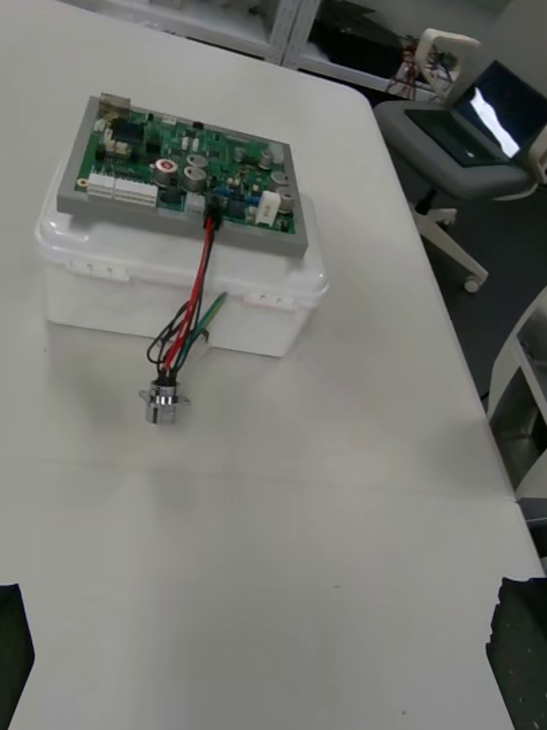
What depth does the camera see the spot at (43,47) at? Give it in millimeters. -> approx. 809 mm
Using depth, how far is the plug at (211,205) from the socket at (165,401)? Give it in millimeters. -> approx. 151 mm
Let me know the depth of the socket at (165,401). Give it in millimeters. -> approx. 392 mm
Need depth of the spot at (6,260) from the camera. Give it in millimeters. -> approx. 520 mm
Given the board at (157,161) and the spot at (428,227), return the one farther from the camera. -> the spot at (428,227)
